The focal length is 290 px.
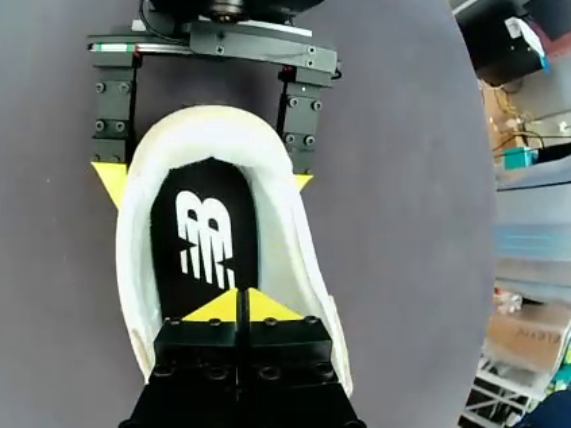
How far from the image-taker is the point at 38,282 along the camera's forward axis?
0.471 ft

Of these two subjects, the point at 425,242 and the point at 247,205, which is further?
the point at 425,242

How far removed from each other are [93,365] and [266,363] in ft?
0.571

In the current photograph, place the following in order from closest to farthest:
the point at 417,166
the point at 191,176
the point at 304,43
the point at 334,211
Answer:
1. the point at 304,43
2. the point at 191,176
3. the point at 334,211
4. the point at 417,166

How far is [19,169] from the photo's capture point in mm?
137

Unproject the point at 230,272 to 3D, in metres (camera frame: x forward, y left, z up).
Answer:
(0.158, 0.031, -0.033)

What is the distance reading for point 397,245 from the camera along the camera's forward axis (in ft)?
0.820

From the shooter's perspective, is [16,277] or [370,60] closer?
[16,277]

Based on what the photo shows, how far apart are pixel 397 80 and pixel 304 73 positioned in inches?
6.89

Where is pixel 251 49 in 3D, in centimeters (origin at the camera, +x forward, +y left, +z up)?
(11.8, 1.4, 7.7)

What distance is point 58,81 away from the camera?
0.478 feet

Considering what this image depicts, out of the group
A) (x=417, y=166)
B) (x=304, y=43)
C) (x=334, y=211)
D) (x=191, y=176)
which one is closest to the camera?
(x=304, y=43)

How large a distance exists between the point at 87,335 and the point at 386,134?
0.982 feet

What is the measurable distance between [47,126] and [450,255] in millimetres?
396

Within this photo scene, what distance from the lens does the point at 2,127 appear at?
128 mm

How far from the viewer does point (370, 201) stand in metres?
0.238

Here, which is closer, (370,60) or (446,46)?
(370,60)

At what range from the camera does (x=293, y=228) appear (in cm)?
11.5

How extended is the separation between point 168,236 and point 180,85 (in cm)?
11.3

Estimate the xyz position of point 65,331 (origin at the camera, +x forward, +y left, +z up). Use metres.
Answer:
(0.150, 0.154, -0.093)

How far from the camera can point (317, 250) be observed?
22.0cm

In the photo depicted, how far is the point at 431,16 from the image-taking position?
292mm

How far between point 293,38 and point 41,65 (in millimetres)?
197
